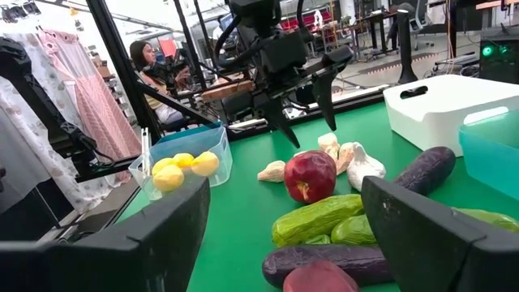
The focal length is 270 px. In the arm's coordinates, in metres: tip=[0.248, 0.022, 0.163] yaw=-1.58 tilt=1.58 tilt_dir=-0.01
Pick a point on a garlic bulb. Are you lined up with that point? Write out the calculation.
Garlic bulb: at (365, 166)
Going straight down, the gripper lands: below the image
Offset right in the image ≈ 0.108 m
Offset up in the image ≈ 0.263 m
Image right, in the arm's axes = (cos(yaw), sin(yaw)) = (cos(-1.58), sin(-1.58)) = (-0.009, -1.000)
Image up, in the arm's axes = (-sin(yaw), cos(yaw)) = (1.000, -0.009)
Move = offset right × image right + offset up × image up = 0.108 × (-0.009, -1.000) + 0.263 × (1.000, -0.009) = (0.262, -0.110) m
Target = tip + move = (0.248, 0.022) + (0.262, -0.110) = (0.510, -0.088) m
Distance to move = √(0.262² + (-0.110)²) = 0.284 m
Lined up (within 0.02 m)? 0.284 ≥ 0.02, so no
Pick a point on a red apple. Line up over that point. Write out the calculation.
Red apple: at (310, 169)
Going straight down, the gripper lands: below the image
Offset right in the image ≈ 0.029 m
Offset up in the image ≈ 0.247 m
Image right, in the arm's axes = (cos(yaw), sin(yaw)) = (cos(-1.58), sin(-1.58)) = (-0.009, -1.000)
Image up, in the arm's axes = (-sin(yaw), cos(yaw)) = (1.000, -0.009)
Move = offset right × image right + offset up × image up = 0.029 × (-0.009, -1.000) + 0.247 × (1.000, -0.009) = (0.247, -0.031) m
Target = tip + move = (0.248, 0.022) + (0.247, -0.031) = (0.495, -0.009) m
Distance to move = √(0.247² + (-0.031)²) = 0.249 m
Lined up already (within 0.02 m)? 0.249 ≥ 0.02, so no
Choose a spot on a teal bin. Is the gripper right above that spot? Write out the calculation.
Teal bin: at (492, 158)
Going straight down, the gripper lands: below the image
Offset right in the image ≈ 0.230 m
Offset up in the image ≈ 0.190 m
Image right, in the arm's axes = (cos(yaw), sin(yaw)) = (cos(-1.58), sin(-1.58)) = (-0.009, -1.000)
Image up, in the arm's axes = (-sin(yaw), cos(yaw)) = (1.000, -0.009)
Move = offset right × image right + offset up × image up = 0.230 × (-0.009, -1.000) + 0.190 × (1.000, -0.009) = (0.188, -0.232) m
Target = tip + move = (0.248, 0.022) + (0.188, -0.232) = (0.436, -0.210) m
Distance to move = √(0.188² + (-0.232)²) = 0.299 m
Lined up (within 0.02 m)? 0.299 ≥ 0.02, so no
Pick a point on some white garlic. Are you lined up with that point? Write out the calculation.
White garlic: at (345, 159)
Going straight down, the gripper lands: below the image
Offset right in the image ≈ 0.094 m
Offset up in the image ≈ 0.326 m
Image right, in the arm's axes = (cos(yaw), sin(yaw)) = (cos(-1.58), sin(-1.58)) = (-0.009, -1.000)
Image up, in the arm's axes = (-sin(yaw), cos(yaw)) = (1.000, -0.009)
Move = offset right × image right + offset up × image up = 0.094 × (-0.009, -1.000) + 0.326 × (1.000, -0.009) = (0.325, -0.097) m
Target = tip + move = (0.248, 0.022) + (0.325, -0.097) = (0.573, -0.075) m
Distance to move = √(0.325² + (-0.097)²) = 0.339 m
Lined up (within 0.02 m)? 0.339 ≥ 0.02, so no
